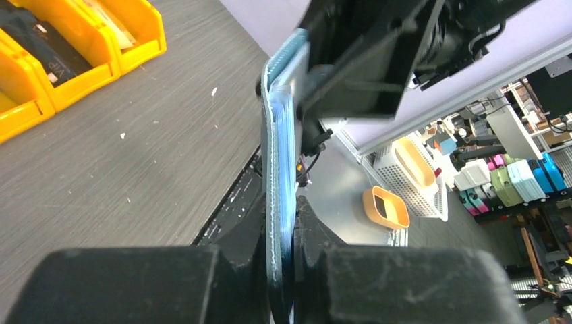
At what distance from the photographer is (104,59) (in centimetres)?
44.1

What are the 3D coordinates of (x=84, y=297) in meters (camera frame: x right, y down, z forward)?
(-0.021, 0.014, 0.031)

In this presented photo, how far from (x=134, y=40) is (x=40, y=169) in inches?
11.30

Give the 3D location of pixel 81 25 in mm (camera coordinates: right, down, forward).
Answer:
(-293, -198, 414)

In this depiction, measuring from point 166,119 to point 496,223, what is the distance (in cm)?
654.0

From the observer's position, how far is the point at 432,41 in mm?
236

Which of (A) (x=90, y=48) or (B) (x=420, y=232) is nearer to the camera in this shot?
(A) (x=90, y=48)

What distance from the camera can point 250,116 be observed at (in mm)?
684

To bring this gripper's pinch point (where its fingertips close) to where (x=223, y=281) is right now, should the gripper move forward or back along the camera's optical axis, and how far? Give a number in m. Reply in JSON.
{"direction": "back", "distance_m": 0.116}

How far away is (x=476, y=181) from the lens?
13.868ft

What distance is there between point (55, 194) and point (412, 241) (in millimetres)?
3039

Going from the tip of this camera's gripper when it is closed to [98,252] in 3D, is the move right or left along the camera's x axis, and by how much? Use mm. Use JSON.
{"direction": "left", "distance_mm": 20}

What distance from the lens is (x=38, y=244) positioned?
33.6 cm

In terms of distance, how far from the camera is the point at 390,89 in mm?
202

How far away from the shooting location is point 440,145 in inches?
52.76

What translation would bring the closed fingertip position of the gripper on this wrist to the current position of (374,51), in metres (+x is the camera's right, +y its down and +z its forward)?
(0.056, -0.086, 0.027)

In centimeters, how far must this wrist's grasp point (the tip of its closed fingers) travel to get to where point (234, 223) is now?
40.5

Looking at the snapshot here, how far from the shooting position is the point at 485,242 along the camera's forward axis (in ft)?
15.017

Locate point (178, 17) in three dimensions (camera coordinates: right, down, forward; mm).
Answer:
(-243, -332, 654)

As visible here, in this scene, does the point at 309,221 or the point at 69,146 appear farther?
the point at 69,146

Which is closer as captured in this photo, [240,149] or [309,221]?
[309,221]

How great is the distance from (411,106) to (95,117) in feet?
2.502

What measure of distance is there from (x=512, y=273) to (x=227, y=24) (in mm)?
3674

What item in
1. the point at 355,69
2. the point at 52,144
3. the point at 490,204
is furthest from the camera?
the point at 490,204

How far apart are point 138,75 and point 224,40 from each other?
286 millimetres

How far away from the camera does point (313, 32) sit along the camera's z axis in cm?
20.7

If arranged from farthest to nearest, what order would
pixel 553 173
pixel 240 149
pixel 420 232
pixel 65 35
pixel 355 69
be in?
pixel 553 173
pixel 420 232
pixel 240 149
pixel 65 35
pixel 355 69
